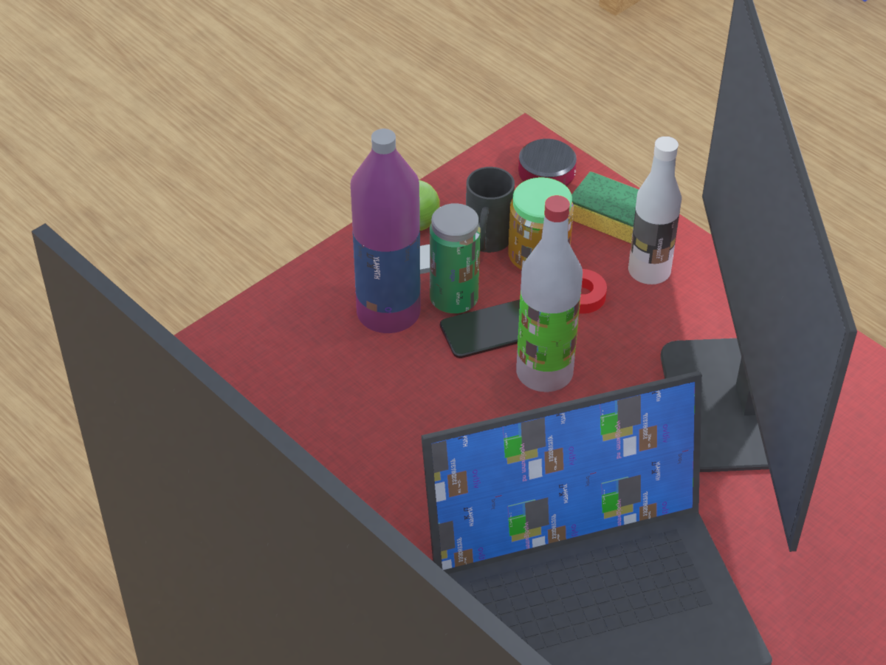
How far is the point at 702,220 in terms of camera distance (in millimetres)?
3681

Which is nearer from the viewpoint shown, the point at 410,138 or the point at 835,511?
the point at 835,511

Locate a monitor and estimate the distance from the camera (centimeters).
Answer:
(766, 290), 193.2 centimeters

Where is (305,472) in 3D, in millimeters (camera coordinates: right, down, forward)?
(-143, 145, 1703)

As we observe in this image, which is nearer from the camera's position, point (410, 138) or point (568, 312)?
point (568, 312)

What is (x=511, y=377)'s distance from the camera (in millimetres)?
2180

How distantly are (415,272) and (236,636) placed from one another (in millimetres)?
537

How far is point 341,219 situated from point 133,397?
1734mm

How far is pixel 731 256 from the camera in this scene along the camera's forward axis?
2.11 metres

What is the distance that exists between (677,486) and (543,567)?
19.1 centimetres

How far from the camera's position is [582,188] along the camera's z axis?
2375mm

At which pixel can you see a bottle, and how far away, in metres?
[386,238], 2.102 metres

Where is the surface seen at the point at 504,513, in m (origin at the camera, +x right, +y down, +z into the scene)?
(0.072, 0.212, 1.928)

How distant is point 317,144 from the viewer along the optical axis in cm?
385.2

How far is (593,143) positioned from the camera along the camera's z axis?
385.8 cm

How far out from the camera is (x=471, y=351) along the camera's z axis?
2201mm

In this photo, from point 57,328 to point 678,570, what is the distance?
823mm

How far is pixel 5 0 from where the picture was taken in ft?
13.88
